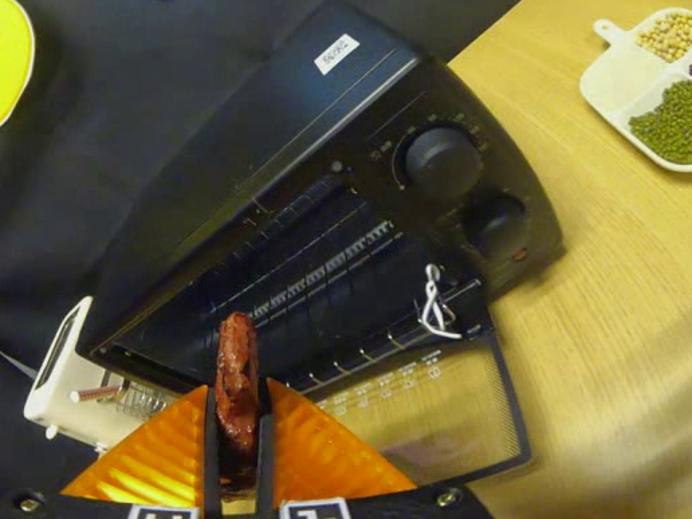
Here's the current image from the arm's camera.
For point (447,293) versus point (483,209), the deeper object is point (447,293).
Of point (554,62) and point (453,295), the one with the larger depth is point (554,62).
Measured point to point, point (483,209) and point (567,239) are 4.0 in apart.
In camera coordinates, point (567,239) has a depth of 10.9 in.
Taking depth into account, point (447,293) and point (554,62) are 11.6 in apart.
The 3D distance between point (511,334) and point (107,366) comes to 11.5 in.
